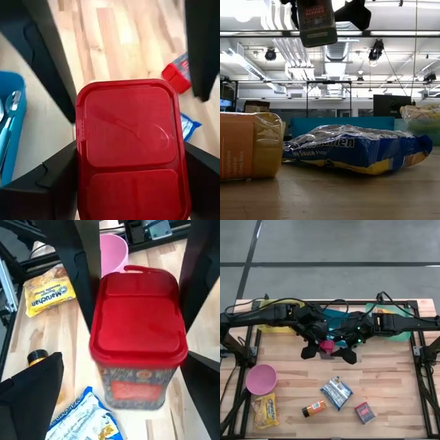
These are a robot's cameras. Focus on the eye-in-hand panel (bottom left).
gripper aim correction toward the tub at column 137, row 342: right 0 cm / up 2 cm
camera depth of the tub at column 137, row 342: 9 cm
